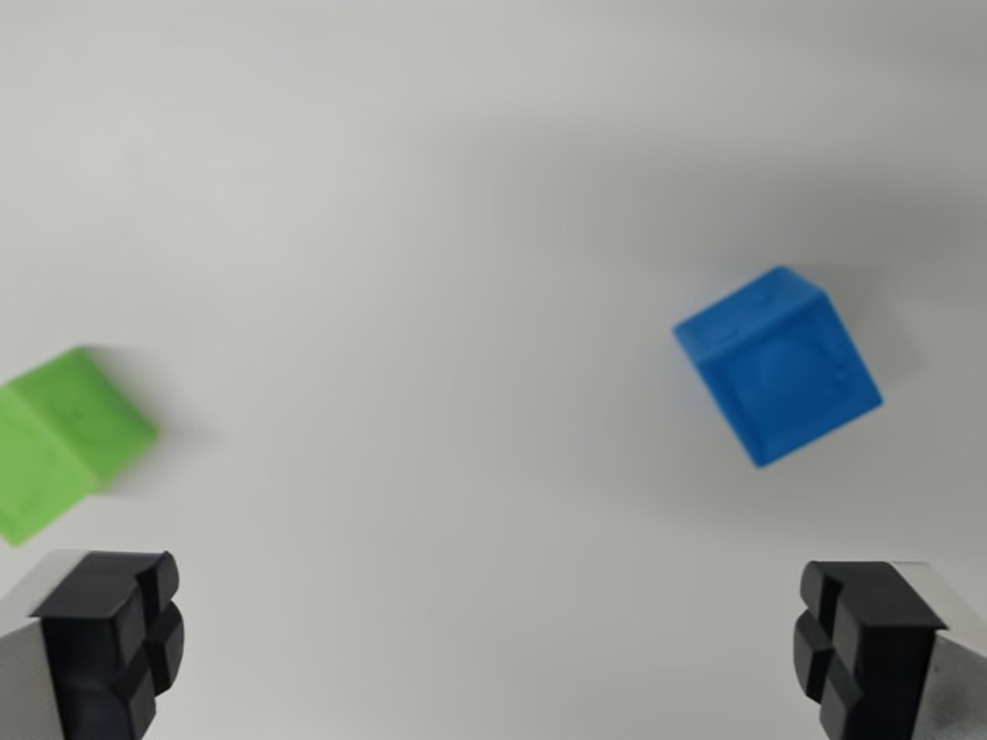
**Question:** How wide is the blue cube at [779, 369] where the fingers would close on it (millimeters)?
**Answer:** I'd say 54 mm.

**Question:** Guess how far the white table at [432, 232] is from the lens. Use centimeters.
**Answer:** I'd say 33.7 cm.

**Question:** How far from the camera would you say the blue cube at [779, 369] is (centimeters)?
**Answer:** Around 30.2 cm.

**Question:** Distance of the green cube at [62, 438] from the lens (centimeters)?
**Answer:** 31.8 cm.

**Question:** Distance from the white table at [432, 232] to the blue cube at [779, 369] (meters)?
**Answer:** Somewhere around 0.154 m.

